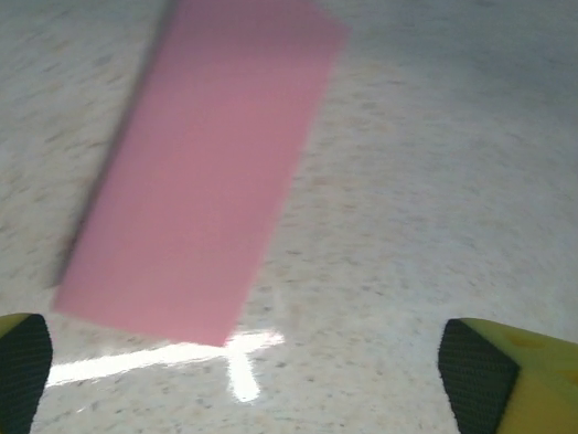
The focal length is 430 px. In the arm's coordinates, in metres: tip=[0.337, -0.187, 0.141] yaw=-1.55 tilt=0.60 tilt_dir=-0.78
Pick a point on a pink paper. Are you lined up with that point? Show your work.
Pink paper: at (173, 242)
Spot straight below the gripper: (130, 233)
Error right in the image ≈ 0.022 m
Error up in the image ≈ -0.006 m
Image right, in the arm's axes = (cos(yaw), sin(yaw)) = (cos(-1.55), sin(-1.55)) = (0.021, -1.000)
Image up, in the arm's axes = (-sin(yaw), cos(yaw)) = (1.000, 0.021)
Move = error right · image right + error up · image up = 0.022 · (0.021, -1.000) + (-0.006) · (1.000, 0.021) = (-0.006, -0.022) m
Goal = tip + move = (0.337, -0.187) + (-0.006, -0.022) = (0.331, -0.209) m
Length of the move = √((-0.006)² + (-0.022)²) = 0.023 m
Lined up (within 0.02 m)? 0.023 ≥ 0.02, so no
